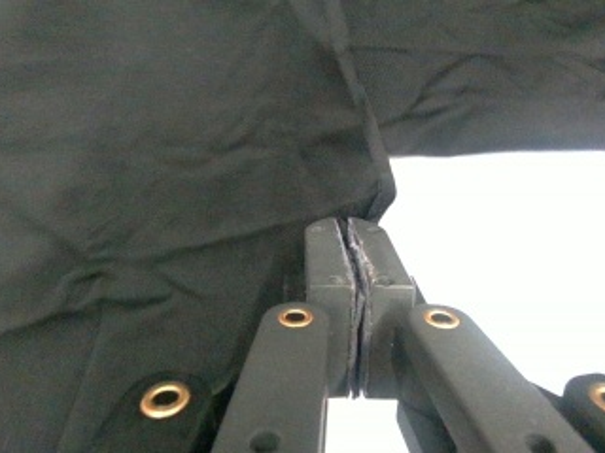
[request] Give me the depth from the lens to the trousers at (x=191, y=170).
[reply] 0.119 meters
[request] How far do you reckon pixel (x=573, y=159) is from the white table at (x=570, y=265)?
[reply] 0.036 meters
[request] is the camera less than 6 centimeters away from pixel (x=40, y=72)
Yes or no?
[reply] no
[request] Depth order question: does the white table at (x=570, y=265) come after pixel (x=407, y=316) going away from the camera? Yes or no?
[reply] yes
